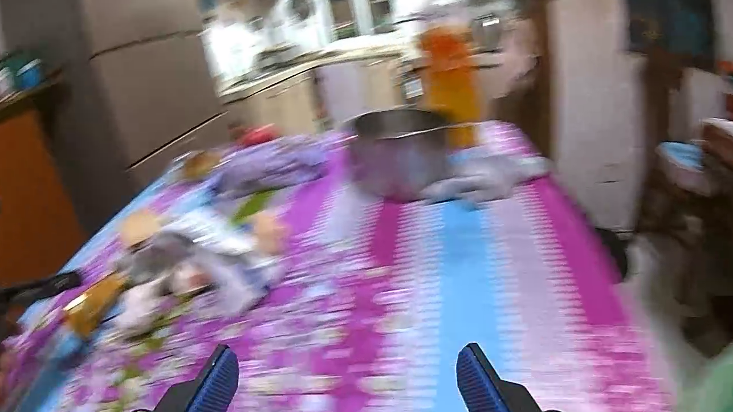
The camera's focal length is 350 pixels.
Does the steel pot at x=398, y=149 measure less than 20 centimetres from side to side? yes
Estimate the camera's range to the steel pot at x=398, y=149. Roughly 38.1 centimetres from the viewpoint.
